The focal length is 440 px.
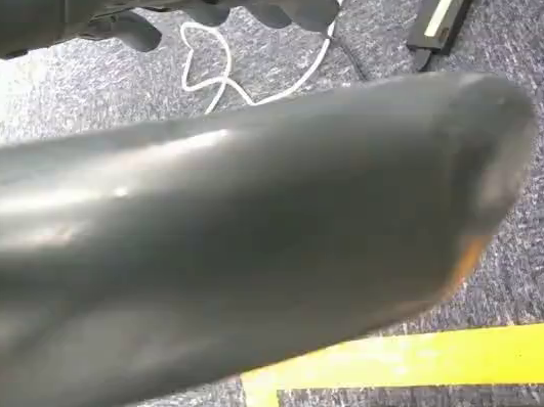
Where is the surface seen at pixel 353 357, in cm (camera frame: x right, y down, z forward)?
(10.6, 20.5, 59.8)

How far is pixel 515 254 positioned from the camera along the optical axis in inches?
20.40

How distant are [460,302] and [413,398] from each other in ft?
0.422

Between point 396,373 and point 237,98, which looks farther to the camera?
point 237,98

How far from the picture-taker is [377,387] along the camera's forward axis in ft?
1.875

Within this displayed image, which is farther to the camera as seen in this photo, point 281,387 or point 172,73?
point 172,73

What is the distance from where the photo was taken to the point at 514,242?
0.521 m

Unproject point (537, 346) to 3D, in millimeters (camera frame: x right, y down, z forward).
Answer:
(274, 149, 490)

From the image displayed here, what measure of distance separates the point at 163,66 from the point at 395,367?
0.758m

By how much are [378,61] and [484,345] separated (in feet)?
1.341

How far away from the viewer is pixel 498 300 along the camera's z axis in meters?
0.517

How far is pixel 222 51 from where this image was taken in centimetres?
86.3

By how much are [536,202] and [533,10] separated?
24.1cm

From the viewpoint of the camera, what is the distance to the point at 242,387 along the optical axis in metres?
0.693

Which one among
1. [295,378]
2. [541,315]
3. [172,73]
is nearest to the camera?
[541,315]

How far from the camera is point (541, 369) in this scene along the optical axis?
1.586 feet

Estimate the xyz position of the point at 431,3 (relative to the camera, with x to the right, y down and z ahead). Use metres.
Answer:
(0.215, -0.274, 0.627)

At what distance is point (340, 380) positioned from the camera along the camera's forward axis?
60.2cm

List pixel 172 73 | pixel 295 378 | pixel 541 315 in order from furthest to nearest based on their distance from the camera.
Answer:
pixel 172 73 → pixel 295 378 → pixel 541 315

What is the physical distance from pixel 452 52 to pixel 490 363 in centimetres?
39.1

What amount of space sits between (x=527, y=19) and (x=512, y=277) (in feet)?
1.032

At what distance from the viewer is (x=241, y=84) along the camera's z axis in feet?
2.668

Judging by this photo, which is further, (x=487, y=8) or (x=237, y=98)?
(x=237, y=98)
